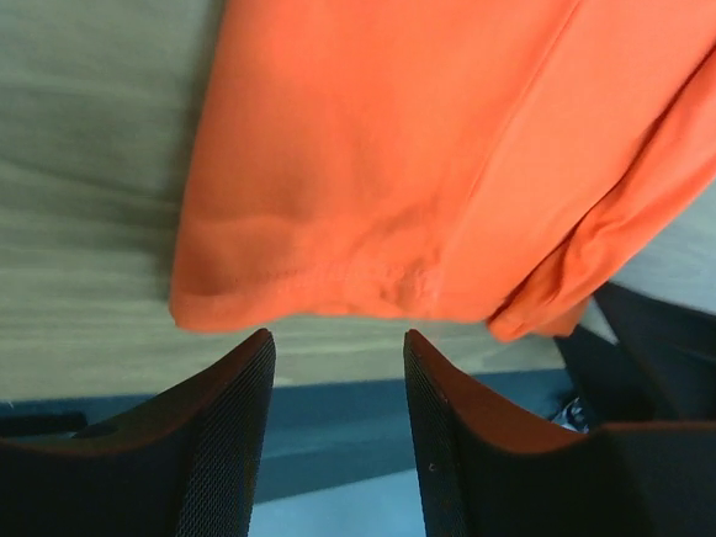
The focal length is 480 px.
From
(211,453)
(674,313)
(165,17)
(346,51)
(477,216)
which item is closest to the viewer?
(211,453)

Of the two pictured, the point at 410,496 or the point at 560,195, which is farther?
the point at 410,496

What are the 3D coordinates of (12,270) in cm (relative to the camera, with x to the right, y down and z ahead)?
(-10.1, 0.1, 13.9)

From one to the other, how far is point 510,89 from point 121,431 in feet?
0.528

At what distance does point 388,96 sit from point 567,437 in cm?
11.8

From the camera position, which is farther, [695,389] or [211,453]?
[695,389]

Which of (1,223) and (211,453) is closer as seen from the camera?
(211,453)

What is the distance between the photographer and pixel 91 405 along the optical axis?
0.198 m

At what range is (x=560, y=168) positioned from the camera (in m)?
0.214

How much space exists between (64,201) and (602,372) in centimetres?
29.3

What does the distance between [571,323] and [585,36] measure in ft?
0.568

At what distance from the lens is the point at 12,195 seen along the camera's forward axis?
4.91 inches

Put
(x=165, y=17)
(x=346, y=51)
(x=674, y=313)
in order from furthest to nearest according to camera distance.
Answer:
(x=674, y=313) > (x=346, y=51) > (x=165, y=17)

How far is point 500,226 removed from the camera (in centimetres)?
22.5

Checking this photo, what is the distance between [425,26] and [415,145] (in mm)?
40

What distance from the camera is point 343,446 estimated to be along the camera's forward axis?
32.0 centimetres

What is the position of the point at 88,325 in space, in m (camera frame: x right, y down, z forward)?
(-0.093, 0.020, 0.164)

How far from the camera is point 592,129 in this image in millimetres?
205

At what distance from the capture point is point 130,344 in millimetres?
178

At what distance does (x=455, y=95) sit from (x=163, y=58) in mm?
92

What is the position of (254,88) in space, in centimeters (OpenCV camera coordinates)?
(-2.8, -4.9, 13.1)

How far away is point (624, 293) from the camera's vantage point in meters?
0.257

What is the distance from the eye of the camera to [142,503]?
0.059 meters
